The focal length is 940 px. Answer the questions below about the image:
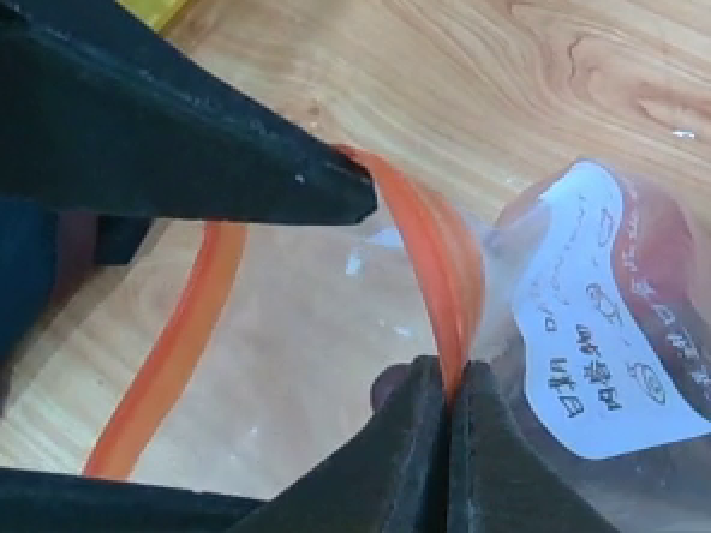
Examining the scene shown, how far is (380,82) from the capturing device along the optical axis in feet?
1.515

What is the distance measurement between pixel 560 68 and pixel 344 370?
172 mm

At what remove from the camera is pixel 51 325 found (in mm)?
477

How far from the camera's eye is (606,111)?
41.5 centimetres

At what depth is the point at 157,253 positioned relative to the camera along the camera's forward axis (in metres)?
0.472

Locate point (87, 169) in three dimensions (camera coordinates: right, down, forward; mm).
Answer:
(-45, -17, 169)

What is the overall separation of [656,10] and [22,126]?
343 mm

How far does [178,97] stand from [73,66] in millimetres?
16

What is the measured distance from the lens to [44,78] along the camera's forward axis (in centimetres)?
14.6

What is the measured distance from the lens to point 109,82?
0.146m

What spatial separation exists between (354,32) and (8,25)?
35.4 centimetres

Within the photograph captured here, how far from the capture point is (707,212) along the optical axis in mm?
384

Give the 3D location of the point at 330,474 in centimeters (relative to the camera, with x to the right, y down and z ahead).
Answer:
(-0.2, 2.1, 9.7)

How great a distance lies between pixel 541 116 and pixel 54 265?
9.18 inches

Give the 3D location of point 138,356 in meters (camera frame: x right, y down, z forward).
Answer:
(-0.100, 0.042, 0.456)

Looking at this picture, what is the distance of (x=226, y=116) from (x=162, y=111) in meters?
0.010

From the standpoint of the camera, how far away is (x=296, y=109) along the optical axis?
0.473 m

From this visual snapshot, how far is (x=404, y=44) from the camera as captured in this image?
465 millimetres
